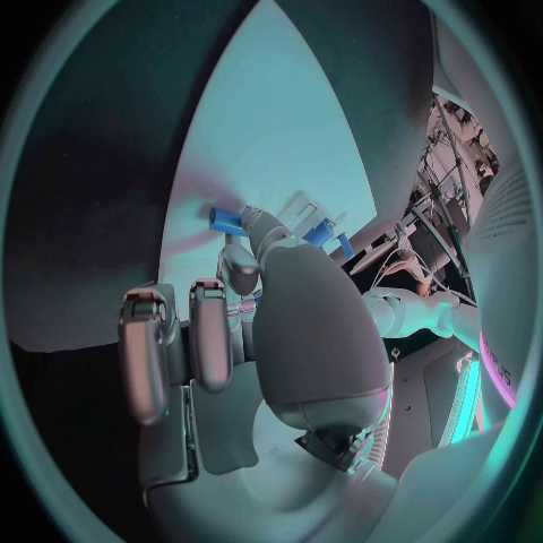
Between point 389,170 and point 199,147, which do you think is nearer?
point 199,147

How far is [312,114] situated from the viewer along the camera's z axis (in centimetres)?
7.9

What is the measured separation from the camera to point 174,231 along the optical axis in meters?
0.11

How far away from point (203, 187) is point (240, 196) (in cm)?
3.1

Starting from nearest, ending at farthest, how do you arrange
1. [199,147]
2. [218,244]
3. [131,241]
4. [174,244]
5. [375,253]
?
[199,147], [131,241], [174,244], [218,244], [375,253]

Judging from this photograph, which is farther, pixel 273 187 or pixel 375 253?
pixel 375 253

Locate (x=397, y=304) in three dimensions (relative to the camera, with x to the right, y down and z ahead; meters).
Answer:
(0.347, 0.072, 0.315)

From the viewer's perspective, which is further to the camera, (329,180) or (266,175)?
(329,180)

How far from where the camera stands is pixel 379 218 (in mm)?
341

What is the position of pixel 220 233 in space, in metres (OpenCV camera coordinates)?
(-0.045, -0.028, 0.140)

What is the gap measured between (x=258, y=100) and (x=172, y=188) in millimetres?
68

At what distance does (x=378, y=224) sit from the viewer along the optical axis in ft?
1.25

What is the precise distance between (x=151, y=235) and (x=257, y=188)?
3.68 inches

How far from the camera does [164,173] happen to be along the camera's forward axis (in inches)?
2.93

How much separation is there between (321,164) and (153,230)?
15.0cm

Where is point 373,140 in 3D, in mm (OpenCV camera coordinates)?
(110, -108, 113)

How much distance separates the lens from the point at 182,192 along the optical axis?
0.09m

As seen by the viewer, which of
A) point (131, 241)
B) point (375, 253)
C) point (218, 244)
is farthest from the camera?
point (375, 253)

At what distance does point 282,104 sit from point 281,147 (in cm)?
2.6

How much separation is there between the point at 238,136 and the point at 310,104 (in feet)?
0.16

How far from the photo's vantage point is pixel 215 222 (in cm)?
10.9

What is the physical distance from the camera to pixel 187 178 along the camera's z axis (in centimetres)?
8.2

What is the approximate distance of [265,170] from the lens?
0.342ft
